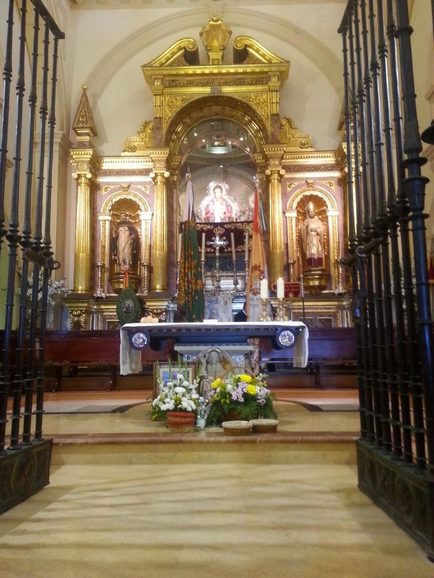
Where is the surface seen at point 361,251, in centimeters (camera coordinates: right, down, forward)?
(92, -24, 303)

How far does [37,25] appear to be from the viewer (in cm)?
327

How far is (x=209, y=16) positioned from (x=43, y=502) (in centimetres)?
1155

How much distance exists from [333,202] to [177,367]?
6.84 meters

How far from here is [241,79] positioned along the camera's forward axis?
1066 centimetres

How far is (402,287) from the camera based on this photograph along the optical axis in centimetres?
281

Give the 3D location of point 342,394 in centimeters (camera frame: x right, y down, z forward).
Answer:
(189, 160, 722)

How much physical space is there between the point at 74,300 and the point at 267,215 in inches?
178

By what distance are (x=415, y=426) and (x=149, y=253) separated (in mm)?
8922

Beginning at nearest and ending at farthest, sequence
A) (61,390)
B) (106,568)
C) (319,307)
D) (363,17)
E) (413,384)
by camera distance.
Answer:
1. (106,568)
2. (413,384)
3. (363,17)
4. (61,390)
5. (319,307)

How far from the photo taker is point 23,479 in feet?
9.09

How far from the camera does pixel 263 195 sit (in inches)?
425

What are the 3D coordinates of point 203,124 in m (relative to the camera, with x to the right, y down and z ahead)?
(-0.32, -3.96, 11.48)

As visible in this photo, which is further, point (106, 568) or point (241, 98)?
point (241, 98)

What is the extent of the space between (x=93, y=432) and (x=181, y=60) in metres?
9.35

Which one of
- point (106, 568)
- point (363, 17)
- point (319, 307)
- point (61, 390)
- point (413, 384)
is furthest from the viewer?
point (319, 307)

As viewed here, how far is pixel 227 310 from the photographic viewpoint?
7.05 metres

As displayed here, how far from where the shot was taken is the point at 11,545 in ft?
6.97

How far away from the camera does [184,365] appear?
491cm

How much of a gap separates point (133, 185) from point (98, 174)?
0.85m

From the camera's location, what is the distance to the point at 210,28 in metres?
10.8

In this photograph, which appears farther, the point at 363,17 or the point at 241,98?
the point at 241,98

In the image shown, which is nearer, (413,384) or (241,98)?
(413,384)
